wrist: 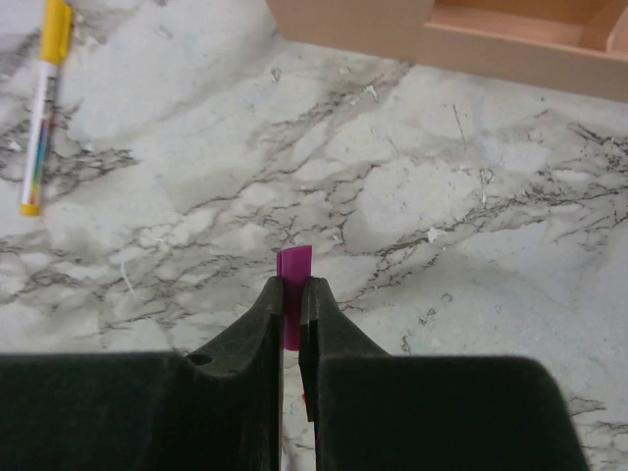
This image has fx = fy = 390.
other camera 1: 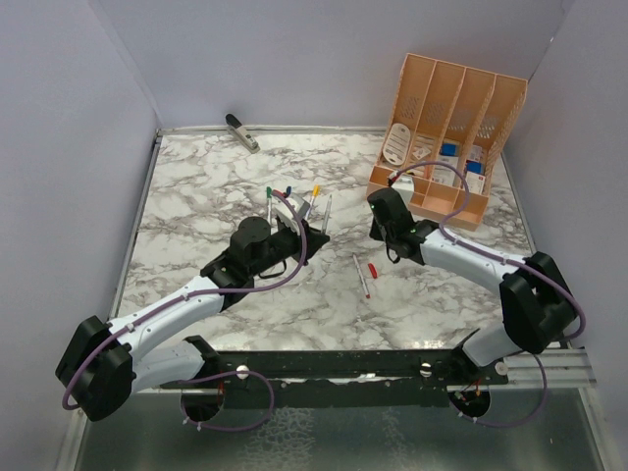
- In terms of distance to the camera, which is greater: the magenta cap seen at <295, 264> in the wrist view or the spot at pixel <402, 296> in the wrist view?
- The spot at pixel <402, 296> in the wrist view, it's more distant.
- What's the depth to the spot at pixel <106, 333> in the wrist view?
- Maybe 0.250 m.
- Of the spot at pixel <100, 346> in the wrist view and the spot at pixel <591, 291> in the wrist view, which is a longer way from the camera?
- The spot at pixel <100, 346> in the wrist view is further away.
